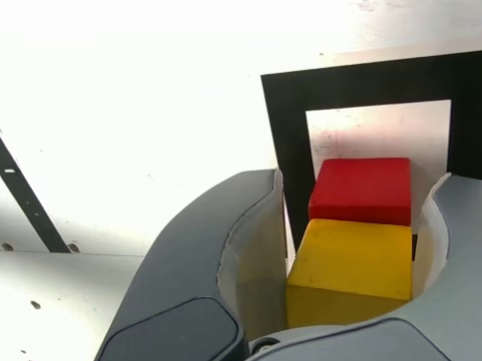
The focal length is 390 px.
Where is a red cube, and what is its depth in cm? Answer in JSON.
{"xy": [362, 191], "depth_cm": 16.0}
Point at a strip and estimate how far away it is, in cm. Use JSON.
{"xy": [4, 173], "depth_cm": 24.9}
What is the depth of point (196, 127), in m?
0.196
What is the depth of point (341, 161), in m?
0.184
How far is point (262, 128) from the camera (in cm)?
18.7
